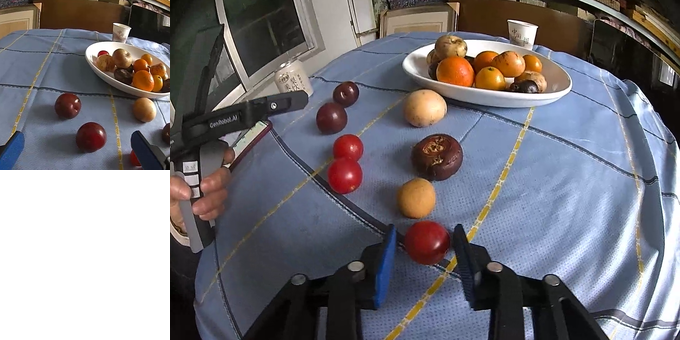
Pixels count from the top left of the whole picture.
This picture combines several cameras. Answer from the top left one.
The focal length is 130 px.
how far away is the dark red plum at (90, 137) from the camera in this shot 15.0 cm
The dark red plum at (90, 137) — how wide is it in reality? 4.0 cm
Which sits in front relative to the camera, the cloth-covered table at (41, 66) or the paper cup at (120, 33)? the cloth-covered table
